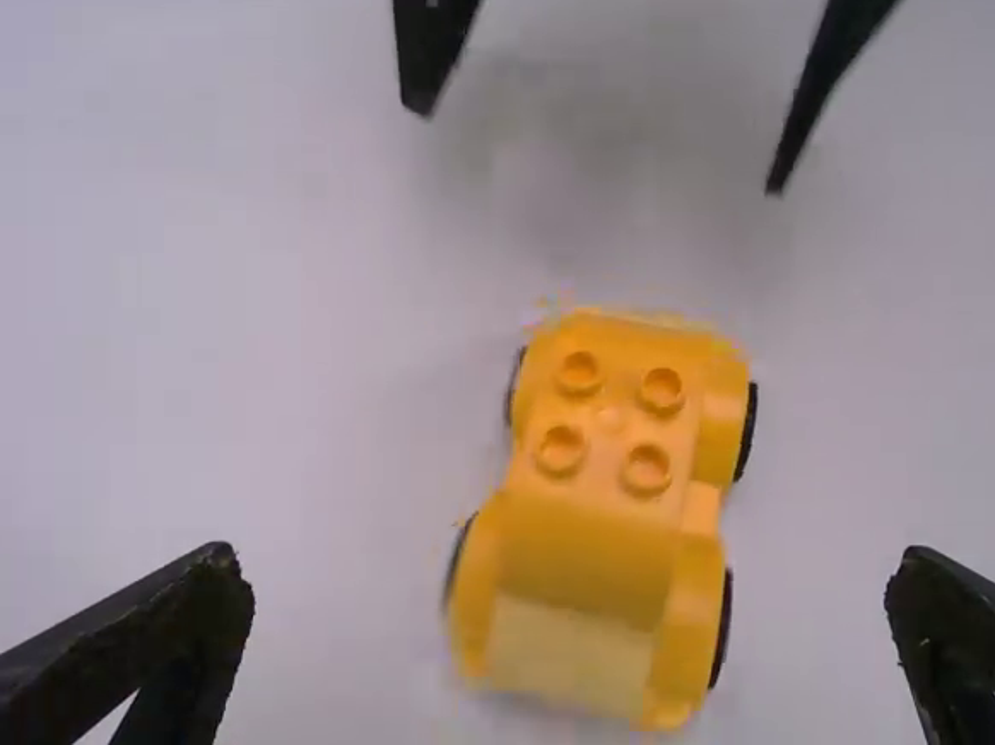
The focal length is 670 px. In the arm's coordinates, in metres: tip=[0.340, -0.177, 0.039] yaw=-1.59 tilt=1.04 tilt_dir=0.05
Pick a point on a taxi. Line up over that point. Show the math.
Taxi: at (602, 515)
Going straight down, the gripper lands at: (591, 636)
Offset right in the picture ≈ 0.004 m
Offset up in the picture ≈ 0.019 m
Picture right, in the arm's axes = (cos(yaw), sin(yaw)) = (cos(-1.59), sin(-1.59)) = (-0.019, -1.000)
Picture up, in the arm's axes = (-sin(yaw), cos(yaw)) = (1.000, -0.019)
Move = offset right × picture right + offset up × picture up = 0.004 × (-0.019, -1.000) + 0.019 × (1.000, -0.019) = (0.019, -0.004) m
Goal = tip + move = (0.340, -0.177) + (0.019, -0.004) = (0.359, -0.181) m
Distance to move = √(0.019² + (-0.004)²) = 0.019 m
Lined up before the move (within 0.02 m)? 0.019 < 0.02, so yes
